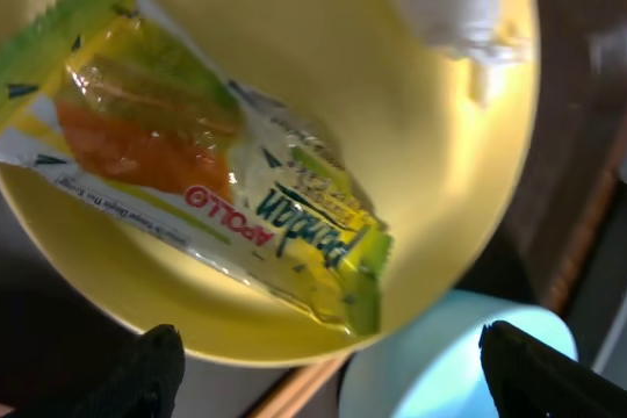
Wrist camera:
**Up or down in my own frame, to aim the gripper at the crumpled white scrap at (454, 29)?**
Up

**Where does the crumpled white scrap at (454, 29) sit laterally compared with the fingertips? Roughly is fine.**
Right 5 cm

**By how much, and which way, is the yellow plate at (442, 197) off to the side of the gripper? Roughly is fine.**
Right 5 cm

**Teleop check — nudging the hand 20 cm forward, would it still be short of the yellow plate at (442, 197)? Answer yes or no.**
No

